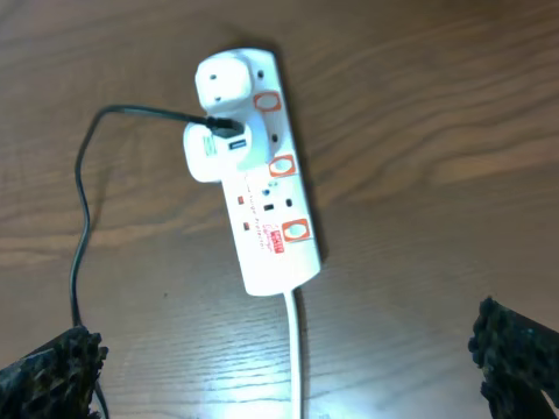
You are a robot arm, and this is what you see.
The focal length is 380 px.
the spot at pixel column 141, row 134 distance from lens (millimetres)	363
the spot at pixel column 337, row 386 range from camera (millimetres)	331
nearer the camera, the spot at pixel column 210, row 172 or the spot at pixel column 182, row 385	spot at pixel column 210, row 172
the spot at pixel column 4, row 321 depth (millimetres)	401
the spot at pixel column 16, row 126 z distance from camera (millimetres)	391
